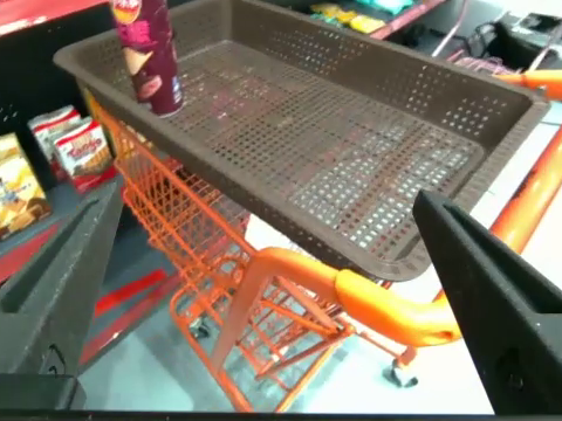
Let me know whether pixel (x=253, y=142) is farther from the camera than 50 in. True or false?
False
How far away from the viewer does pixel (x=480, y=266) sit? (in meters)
It's 0.094 m away.
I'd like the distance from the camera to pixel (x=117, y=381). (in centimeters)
The depth is 96.8 cm.
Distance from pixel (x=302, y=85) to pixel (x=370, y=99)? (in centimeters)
Around 10.5 cm.
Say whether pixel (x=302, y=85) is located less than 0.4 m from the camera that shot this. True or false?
False
